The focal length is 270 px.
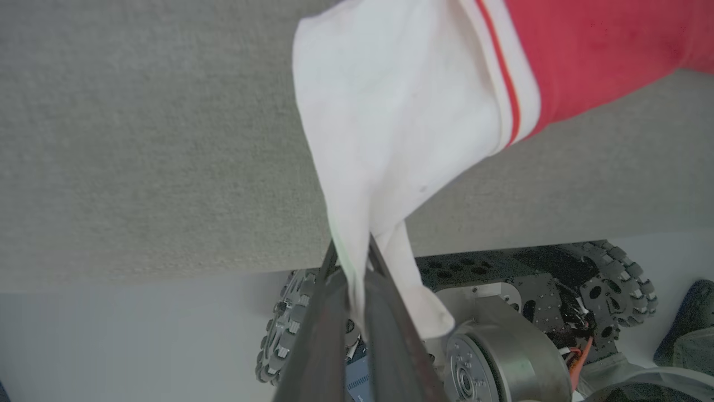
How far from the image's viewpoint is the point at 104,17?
0.110 meters

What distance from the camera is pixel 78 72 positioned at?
117 mm

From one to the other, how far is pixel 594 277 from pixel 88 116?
2.112 feet

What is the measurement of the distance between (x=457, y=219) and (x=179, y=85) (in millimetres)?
165

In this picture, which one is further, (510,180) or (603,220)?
(603,220)

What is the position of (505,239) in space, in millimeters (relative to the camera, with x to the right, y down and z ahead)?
(105, 33, 192)

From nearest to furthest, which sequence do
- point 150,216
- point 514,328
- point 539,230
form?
point 150,216 → point 539,230 → point 514,328

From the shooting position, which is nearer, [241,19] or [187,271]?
[241,19]

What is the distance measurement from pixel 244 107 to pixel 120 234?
10.4 cm

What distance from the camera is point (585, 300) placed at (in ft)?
1.517

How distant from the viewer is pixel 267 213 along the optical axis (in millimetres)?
153

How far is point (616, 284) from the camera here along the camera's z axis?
447 mm

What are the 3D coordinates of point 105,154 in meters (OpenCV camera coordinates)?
(-0.124, -0.019, 0.131)

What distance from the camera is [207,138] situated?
0.433 feet

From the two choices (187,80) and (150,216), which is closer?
(187,80)

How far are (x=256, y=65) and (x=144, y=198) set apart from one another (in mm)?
92

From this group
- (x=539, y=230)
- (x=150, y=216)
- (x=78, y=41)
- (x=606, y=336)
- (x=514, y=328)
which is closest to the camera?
(x=78, y=41)

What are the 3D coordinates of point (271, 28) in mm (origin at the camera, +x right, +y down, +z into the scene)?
(-36, -71, 117)

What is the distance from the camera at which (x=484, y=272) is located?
1.450 ft

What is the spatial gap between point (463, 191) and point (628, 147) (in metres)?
0.104

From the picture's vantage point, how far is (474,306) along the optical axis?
0.428 meters

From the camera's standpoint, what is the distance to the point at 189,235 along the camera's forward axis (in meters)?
0.154

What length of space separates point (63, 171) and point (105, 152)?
0.027m
